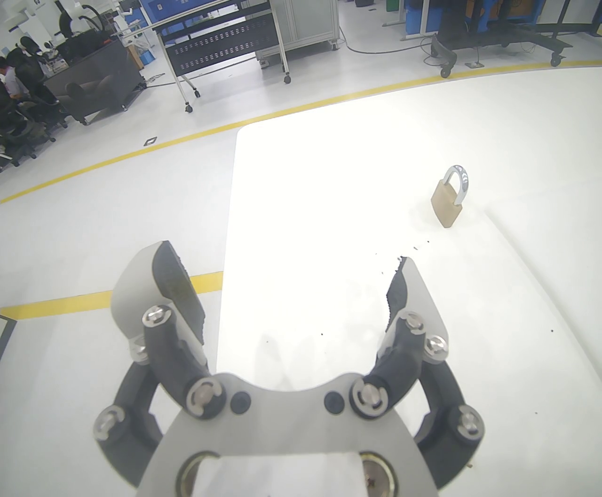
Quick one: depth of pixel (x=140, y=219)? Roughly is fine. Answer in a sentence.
In camera coordinates, pixel (x=140, y=219) has a depth of 1.5 m.

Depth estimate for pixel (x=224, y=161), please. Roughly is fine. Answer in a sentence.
The distance from the camera to pixel (x=224, y=161) is 1.7 m.

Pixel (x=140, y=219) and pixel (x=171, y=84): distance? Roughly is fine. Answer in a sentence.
Taking depth into account, pixel (x=140, y=219) and pixel (x=171, y=84) are 2.7 m apart.

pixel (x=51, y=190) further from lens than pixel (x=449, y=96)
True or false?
true

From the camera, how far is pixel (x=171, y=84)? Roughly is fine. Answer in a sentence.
From the viewpoint of this photo, pixel (x=171, y=84) is 3.0 m away.

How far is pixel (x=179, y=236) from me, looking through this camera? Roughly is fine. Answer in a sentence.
Looking through the camera, pixel (x=179, y=236) is about 1.3 m away.

